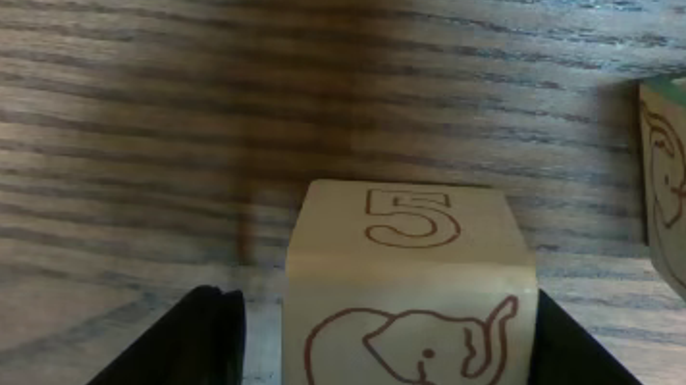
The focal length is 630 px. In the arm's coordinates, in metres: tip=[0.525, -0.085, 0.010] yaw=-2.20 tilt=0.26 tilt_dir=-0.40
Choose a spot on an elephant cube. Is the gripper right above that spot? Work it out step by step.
Elephant cube: pixel (413, 285)
Spot straight below the gripper: (347, 322)
Error right in the picture ~ 0.009 m
Error up in the picture ~ 0.016 m
Picture right, in the arm's axes = (cos(yaw), sin(yaw)) = (cos(-2.20), sin(-2.20)) = (-0.589, -0.808)
Picture up, in the arm's axes = (-sin(yaw), cos(yaw)) = (0.808, -0.589)
Move = error right * picture right + error up * picture up = 0.009 * (-0.589, -0.808) + 0.016 * (0.808, -0.589) = (0.008, -0.017) m
Target = tip + move = (0.525, -0.085) + (0.008, -0.017) = (0.533, -0.102) m
Distance to move = sqrt(0.008**2 + (-0.017)**2) = 0.019 m
Lined up (within 0.02 m)? 0.019 < 0.02, so yes
